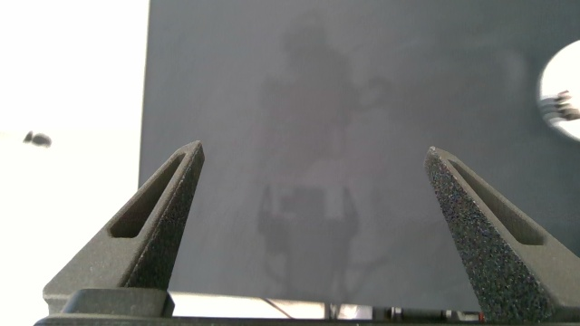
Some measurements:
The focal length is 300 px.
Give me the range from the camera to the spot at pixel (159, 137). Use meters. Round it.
0.41 m
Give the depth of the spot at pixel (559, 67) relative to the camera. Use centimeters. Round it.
37 cm
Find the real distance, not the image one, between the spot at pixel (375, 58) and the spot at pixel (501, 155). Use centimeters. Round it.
21 cm
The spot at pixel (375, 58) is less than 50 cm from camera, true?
yes
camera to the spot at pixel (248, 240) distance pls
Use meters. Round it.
0.40 m
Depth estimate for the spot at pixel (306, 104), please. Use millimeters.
400 mm
